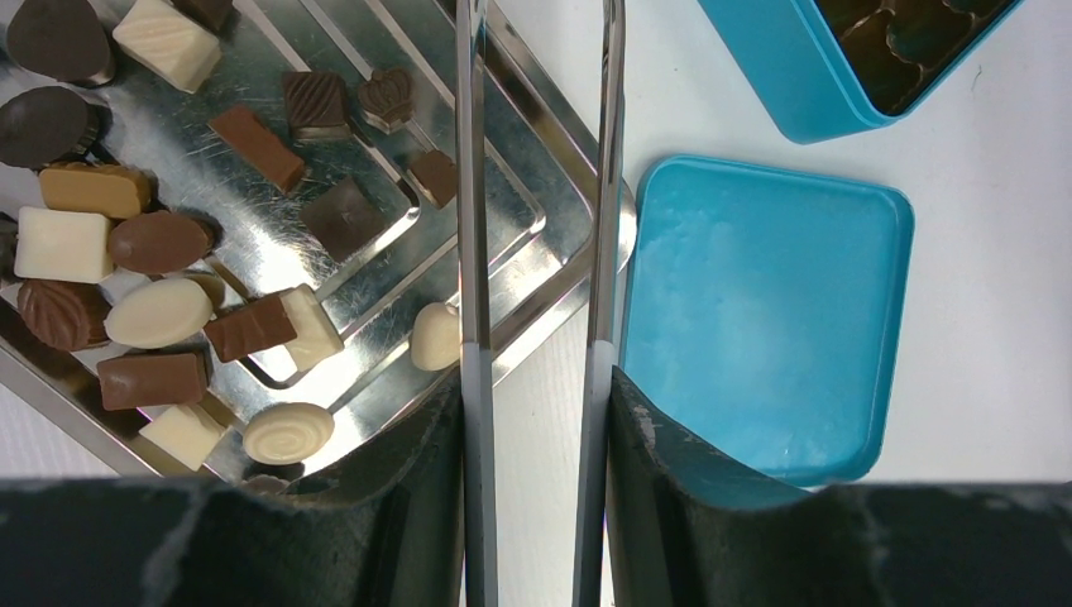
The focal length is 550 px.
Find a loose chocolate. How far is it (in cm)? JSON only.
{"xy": [158, 242], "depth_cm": 21.8}
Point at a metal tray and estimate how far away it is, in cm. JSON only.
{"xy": [531, 215], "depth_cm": 27.7}
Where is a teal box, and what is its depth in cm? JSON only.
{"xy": [784, 76], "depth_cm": 27.8}
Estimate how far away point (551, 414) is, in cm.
29.4
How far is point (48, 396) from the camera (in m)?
0.22
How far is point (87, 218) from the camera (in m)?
0.21
